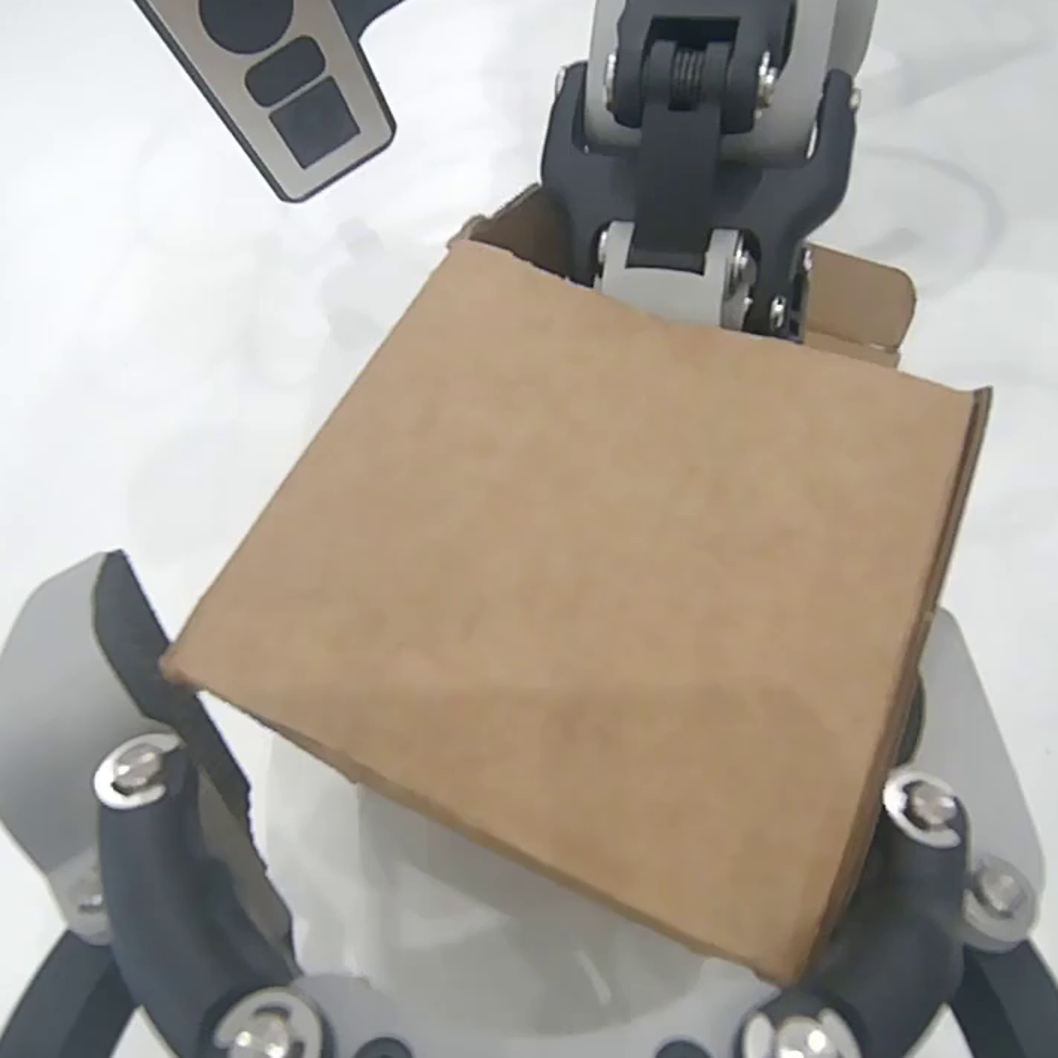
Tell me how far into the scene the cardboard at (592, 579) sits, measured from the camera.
8.7 centimeters

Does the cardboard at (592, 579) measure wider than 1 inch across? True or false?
true

